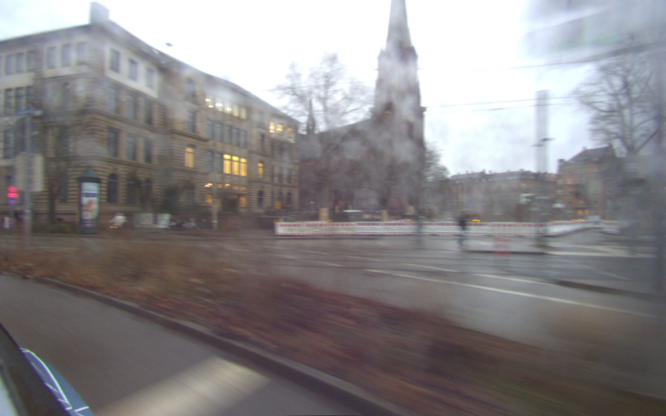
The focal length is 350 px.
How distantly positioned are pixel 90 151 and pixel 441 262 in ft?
117

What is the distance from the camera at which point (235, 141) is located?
174 feet

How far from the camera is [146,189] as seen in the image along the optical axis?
36.9 metres

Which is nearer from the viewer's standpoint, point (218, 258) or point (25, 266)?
point (218, 258)

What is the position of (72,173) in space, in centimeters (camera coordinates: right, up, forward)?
(-2533, 323, 3432)

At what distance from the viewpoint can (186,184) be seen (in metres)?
36.7

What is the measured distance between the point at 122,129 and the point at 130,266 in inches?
1354

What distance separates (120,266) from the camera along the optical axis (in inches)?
324

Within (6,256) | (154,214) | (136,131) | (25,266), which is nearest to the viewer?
(25,266)

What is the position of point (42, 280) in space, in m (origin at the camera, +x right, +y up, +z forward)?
(-6.16, -1.54, 7.48)

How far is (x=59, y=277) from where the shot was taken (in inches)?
293

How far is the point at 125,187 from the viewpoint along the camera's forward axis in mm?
37282

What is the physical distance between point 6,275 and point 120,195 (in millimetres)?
31688

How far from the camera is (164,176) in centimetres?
4269

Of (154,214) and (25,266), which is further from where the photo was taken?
(154,214)

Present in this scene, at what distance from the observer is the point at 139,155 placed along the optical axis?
39.3 metres

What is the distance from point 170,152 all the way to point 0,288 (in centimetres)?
3809

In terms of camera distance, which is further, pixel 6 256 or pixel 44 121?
pixel 44 121

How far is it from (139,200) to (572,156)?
37299 millimetres

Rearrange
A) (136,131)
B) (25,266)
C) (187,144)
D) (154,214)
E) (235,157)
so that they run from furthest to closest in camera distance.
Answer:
(235,157)
(187,144)
(136,131)
(154,214)
(25,266)

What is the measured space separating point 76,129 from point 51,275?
90.0ft

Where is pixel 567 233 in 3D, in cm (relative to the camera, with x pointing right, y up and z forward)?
(2115, -226, 3055)

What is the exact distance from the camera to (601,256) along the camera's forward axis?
44.0 ft
